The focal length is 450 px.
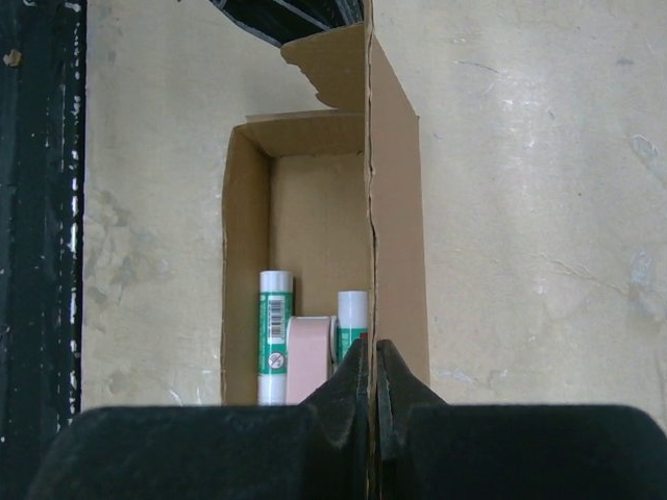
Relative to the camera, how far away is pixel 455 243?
0.281 meters

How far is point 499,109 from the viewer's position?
29.0 cm

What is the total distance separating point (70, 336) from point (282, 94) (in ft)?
0.682

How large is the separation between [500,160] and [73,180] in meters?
0.283

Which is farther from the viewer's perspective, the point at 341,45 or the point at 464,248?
the point at 464,248

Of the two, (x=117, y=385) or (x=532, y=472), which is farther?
(x=117, y=385)

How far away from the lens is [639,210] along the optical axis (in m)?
0.268

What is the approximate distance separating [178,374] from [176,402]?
0.017 m

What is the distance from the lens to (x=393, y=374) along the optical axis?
104mm

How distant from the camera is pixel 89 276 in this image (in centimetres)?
30.9

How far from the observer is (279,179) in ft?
0.984

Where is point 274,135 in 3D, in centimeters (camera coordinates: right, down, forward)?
(-3.4, -6.8, 27.6)

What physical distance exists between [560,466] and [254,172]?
27.4cm

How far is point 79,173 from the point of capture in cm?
32.0

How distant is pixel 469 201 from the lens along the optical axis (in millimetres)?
283

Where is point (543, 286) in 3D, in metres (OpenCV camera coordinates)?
(0.131, 0.023, 0.269)

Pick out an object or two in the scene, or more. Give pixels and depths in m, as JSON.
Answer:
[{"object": "paper box", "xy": [316, 219], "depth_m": 0.292}]

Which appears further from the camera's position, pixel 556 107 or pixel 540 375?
pixel 556 107
